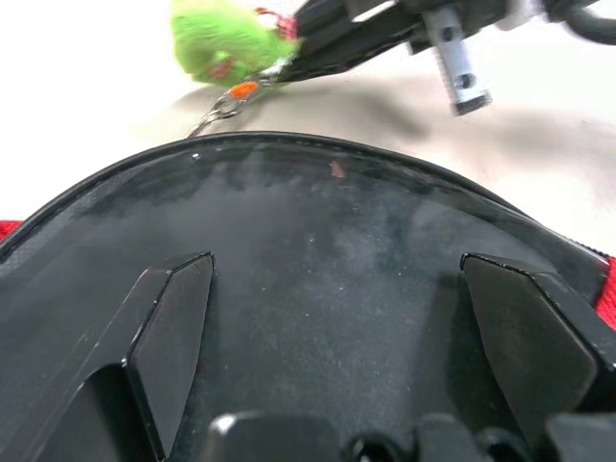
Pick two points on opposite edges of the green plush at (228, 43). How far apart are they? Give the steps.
Real size ≈ 5.4 cm
Edges: (174, 43), (297, 43)
Size in the image = 297 - 174 = 123 px
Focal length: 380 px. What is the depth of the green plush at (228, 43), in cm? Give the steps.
Depth = focal length * real size / size in the image = 380 * 5.4 / 123 = 16.7 cm
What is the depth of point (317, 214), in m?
0.126
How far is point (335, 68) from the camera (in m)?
0.176
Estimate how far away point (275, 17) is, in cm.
16.4
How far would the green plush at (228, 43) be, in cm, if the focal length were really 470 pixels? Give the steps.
Depth = focal length * real size / size in the image = 470 * 5.4 / 123 = 20.6 cm
